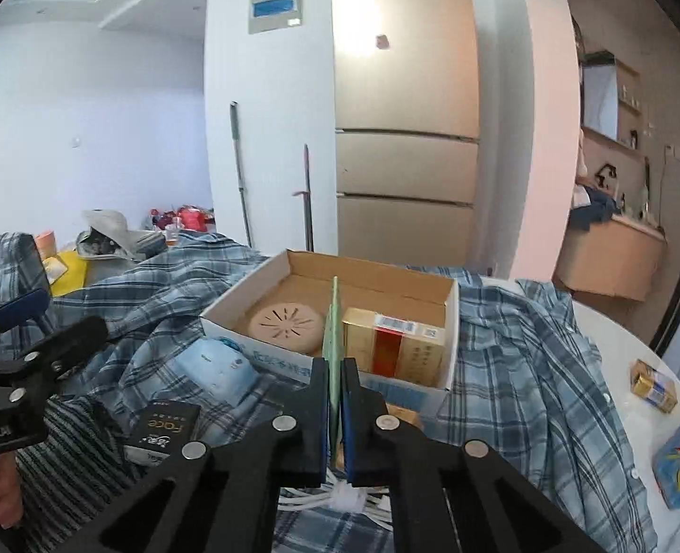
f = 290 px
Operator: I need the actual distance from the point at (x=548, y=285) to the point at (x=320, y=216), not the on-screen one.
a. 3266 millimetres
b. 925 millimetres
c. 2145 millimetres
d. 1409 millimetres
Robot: d
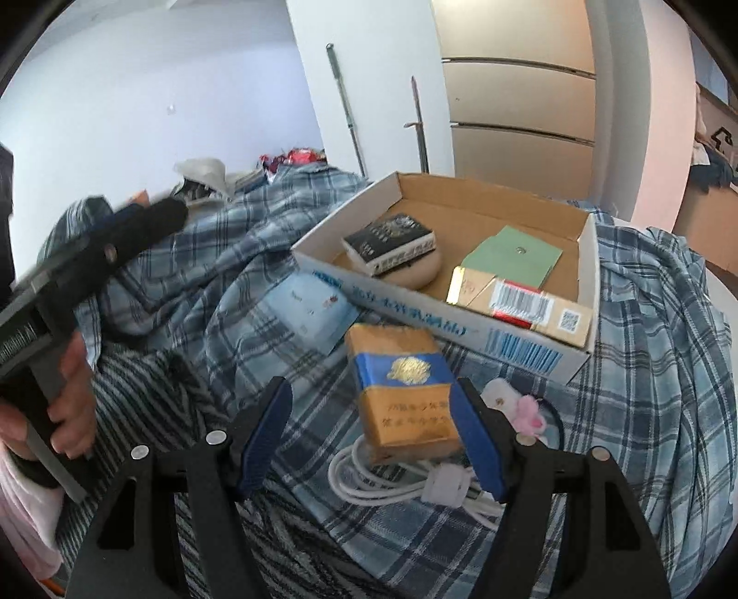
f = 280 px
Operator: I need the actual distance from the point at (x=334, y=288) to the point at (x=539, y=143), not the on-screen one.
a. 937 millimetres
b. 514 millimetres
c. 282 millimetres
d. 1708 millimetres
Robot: a
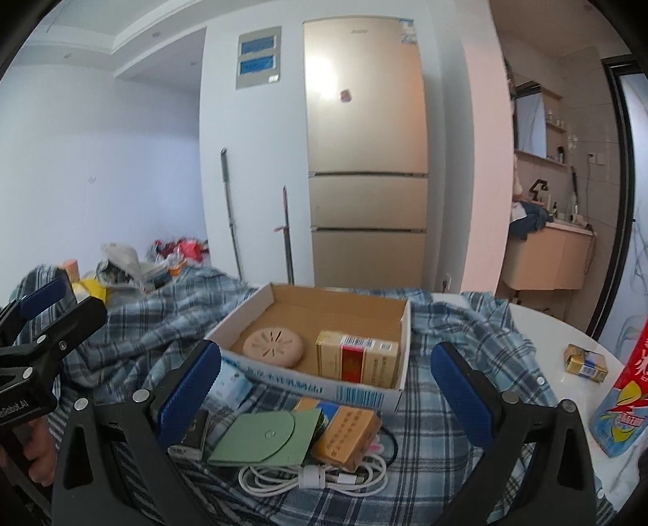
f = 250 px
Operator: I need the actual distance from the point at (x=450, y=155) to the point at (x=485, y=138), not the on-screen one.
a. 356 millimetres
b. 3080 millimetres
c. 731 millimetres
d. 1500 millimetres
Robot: a
